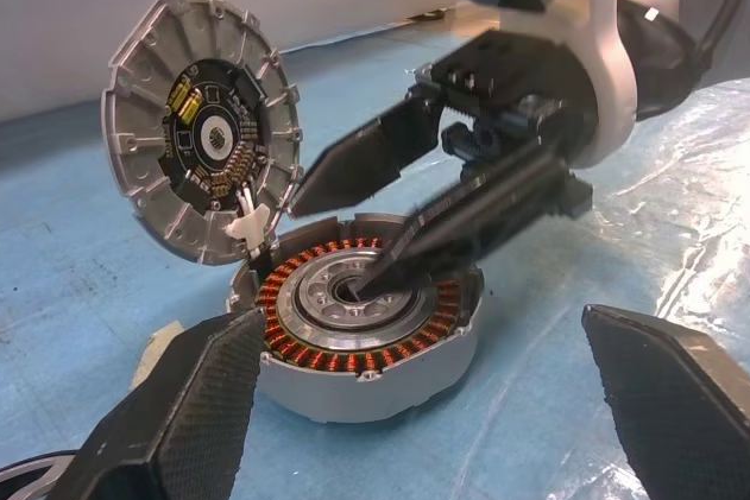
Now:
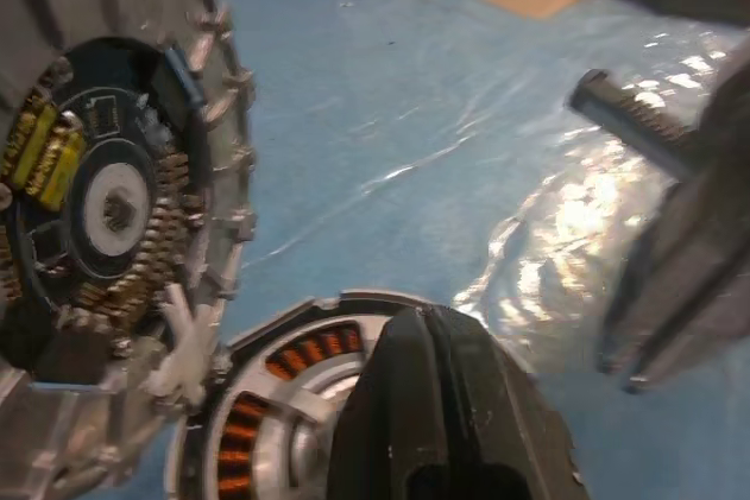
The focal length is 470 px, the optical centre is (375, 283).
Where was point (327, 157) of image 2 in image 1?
hidden
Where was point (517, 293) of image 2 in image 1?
hidden
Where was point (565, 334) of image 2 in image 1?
[547, 247]
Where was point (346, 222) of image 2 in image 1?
[385, 196]
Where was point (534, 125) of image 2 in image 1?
hidden
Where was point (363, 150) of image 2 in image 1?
hidden
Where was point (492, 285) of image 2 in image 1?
hidden
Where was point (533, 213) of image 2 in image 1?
hidden
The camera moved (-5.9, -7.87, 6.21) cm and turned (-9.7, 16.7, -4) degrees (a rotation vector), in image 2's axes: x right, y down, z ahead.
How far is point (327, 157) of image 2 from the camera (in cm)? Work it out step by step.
In image 1: hidden, so can't triangulate
Depth by eye ≈ 24.5 cm
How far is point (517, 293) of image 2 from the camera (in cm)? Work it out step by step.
In image 1: hidden, so can't triangulate
Depth by eye ≈ 20.3 cm
